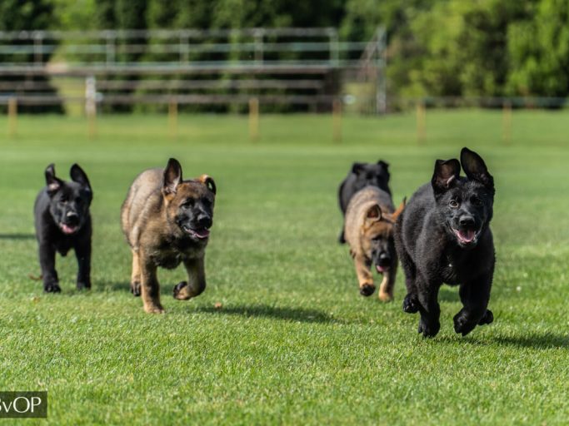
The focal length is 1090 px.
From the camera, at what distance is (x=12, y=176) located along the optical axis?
27635 millimetres

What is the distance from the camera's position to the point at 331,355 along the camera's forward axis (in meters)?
7.03

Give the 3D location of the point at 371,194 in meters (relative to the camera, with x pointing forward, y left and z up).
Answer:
(11.77, -0.94, 0.20)

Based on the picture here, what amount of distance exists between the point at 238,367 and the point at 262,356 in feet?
1.23

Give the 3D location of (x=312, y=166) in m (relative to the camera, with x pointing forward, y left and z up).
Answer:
(34.03, -0.89, 1.45)

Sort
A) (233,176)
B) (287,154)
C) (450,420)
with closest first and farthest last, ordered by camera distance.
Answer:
(450,420), (233,176), (287,154)

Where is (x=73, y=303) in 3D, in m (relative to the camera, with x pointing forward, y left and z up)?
(9.31, 1.80, -0.77)

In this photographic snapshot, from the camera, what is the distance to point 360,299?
9.91 metres

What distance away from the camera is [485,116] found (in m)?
54.6

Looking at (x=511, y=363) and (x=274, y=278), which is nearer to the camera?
(x=511, y=363)

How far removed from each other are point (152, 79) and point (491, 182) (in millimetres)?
56093

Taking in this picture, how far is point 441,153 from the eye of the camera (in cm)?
4270

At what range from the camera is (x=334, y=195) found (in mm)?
23414

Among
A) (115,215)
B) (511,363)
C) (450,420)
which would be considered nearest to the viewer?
(450,420)

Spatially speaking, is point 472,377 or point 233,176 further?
point 233,176

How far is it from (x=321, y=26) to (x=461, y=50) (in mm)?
12551

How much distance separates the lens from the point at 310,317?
8772 mm

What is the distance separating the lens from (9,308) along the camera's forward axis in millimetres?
8854

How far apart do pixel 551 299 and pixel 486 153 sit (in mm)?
33823

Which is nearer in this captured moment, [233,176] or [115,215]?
[115,215]

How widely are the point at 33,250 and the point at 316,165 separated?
2206 centimetres

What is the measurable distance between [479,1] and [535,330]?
68075 millimetres

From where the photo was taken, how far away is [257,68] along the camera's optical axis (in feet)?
193
